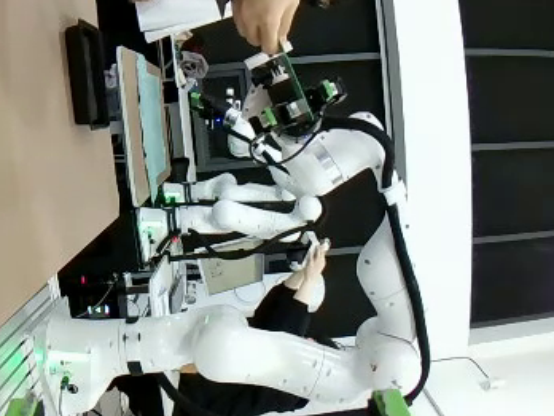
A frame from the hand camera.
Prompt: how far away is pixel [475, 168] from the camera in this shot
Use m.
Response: around 5.25m

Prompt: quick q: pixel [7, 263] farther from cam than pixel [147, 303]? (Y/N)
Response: N

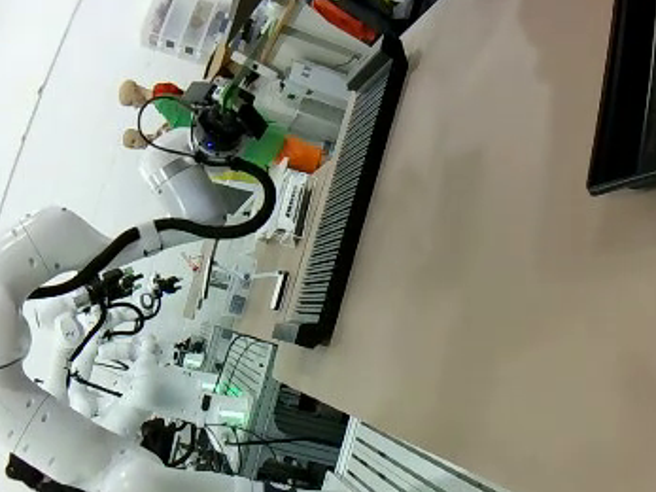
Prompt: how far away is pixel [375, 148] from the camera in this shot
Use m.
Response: around 0.99m

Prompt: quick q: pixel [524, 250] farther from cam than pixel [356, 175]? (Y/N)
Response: N

